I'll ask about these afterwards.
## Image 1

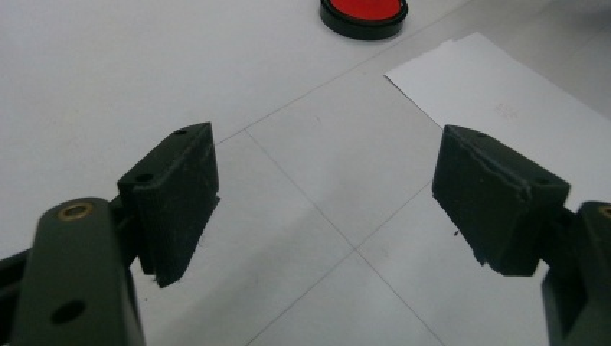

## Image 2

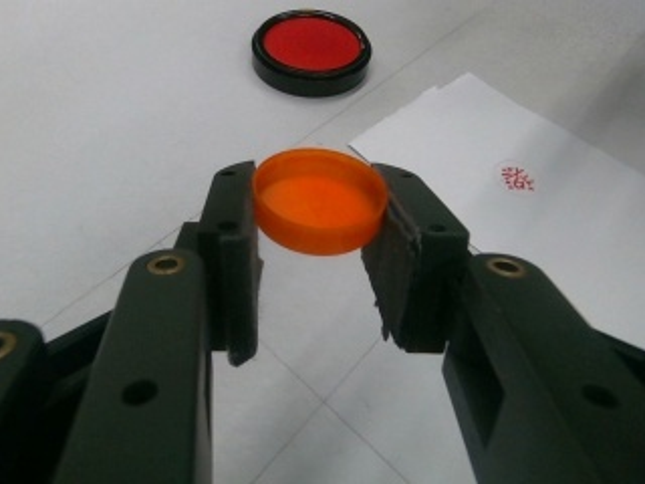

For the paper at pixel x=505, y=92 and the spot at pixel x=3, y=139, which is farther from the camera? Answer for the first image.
The paper at pixel x=505, y=92.
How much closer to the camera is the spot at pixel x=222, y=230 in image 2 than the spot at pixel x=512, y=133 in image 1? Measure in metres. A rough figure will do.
0.12 meters.
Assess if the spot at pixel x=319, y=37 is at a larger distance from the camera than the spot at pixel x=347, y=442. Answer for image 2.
Yep.
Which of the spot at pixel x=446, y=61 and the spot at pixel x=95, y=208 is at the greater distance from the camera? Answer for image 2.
The spot at pixel x=446, y=61.
